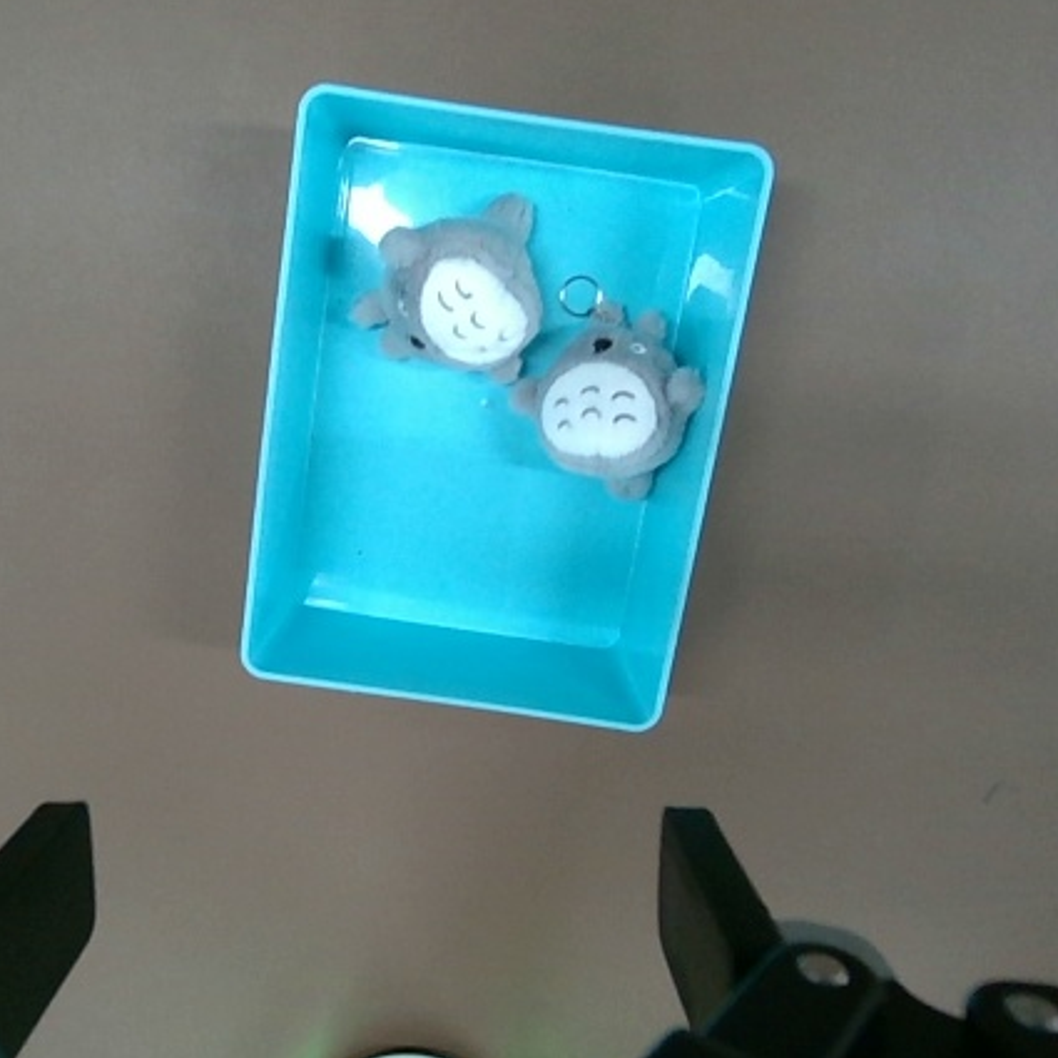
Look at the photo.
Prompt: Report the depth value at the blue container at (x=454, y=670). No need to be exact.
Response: 59 cm

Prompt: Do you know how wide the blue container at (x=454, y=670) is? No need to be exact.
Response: 25 cm

